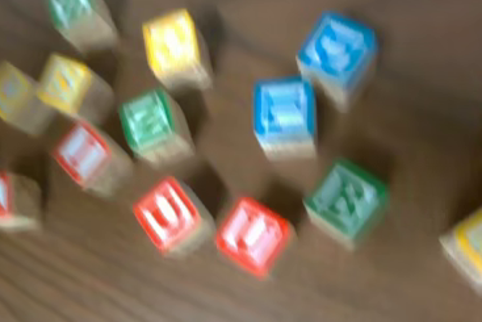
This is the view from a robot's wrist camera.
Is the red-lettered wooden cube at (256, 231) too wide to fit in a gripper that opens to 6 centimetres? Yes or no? no
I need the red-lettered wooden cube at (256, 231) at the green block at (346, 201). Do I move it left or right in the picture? right
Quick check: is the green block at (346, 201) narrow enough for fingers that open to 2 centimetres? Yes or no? no
